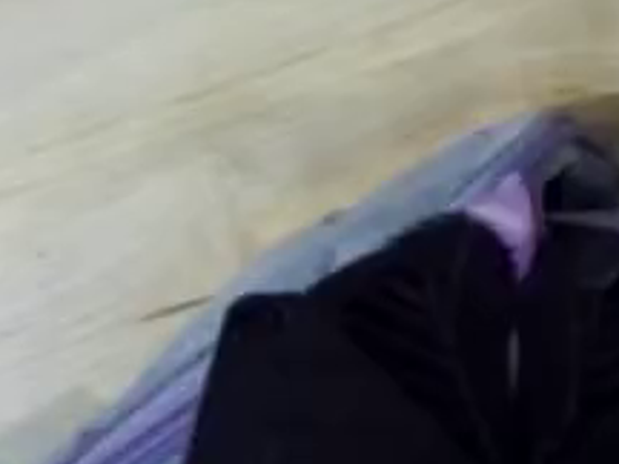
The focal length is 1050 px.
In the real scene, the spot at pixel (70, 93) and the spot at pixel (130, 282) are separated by 7 centimeters, point to point.
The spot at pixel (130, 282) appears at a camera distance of 37 centimeters.
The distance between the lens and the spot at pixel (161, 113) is 37 centimeters.
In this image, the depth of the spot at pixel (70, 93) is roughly 38 centimeters.
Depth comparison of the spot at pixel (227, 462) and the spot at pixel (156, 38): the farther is the spot at pixel (156, 38).
